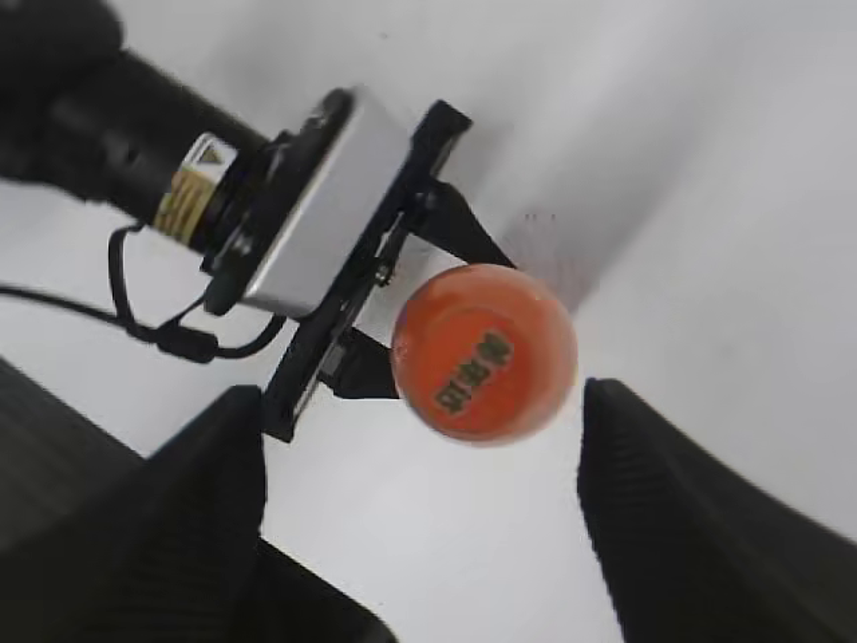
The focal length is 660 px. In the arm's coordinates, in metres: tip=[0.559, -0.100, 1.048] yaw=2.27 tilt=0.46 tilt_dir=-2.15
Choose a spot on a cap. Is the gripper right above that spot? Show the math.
Cap: pixel (485, 351)
Going straight down, the gripper lands at: (443, 406)
Gap right in the image ≈ 0.010 m
Gap up in the image ≈ 0.014 m
Image right, in the arm's axes = (cos(yaw), sin(yaw)) = (cos(2.27), sin(2.27)) = (-0.644, 0.765)
Image up, in the arm's axes = (-sin(yaw), cos(yaw)) = (-0.765, -0.644)
Move = gap right × image right + gap up × image up = 0.010 × (-0.644, 0.765) + 0.014 × (-0.765, -0.644) = (-0.017, -0.001) m
Target = tip + move = (0.559, -0.100) + (-0.017, -0.001) = (0.542, -0.101) m
Length of the move = √((-0.017)² + (-0.001)²) = 0.017 m
Lined up (within 0.02 m)? 0.017 < 0.02, so yes
